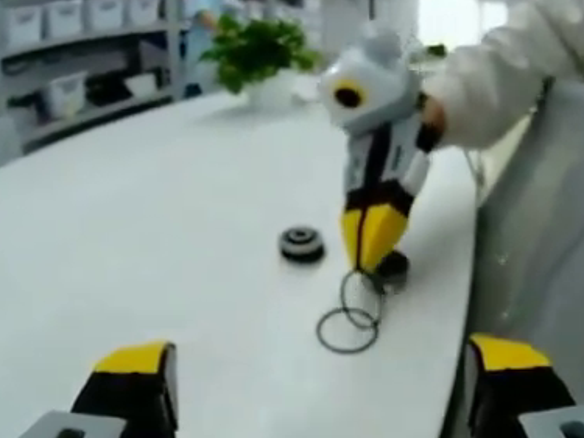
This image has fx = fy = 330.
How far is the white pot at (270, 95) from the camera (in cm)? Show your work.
True size ≈ 14.1 cm
Opposite edges: (246, 91), (293, 91)
Size in the image = 293 − 246 = 47 px
Distance from the camera = focal length × true size ÷ size in the image = 330 × 14.1 ÷ 47 = 99.0 cm
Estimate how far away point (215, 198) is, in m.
0.429
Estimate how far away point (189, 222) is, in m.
0.371
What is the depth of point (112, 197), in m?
0.443
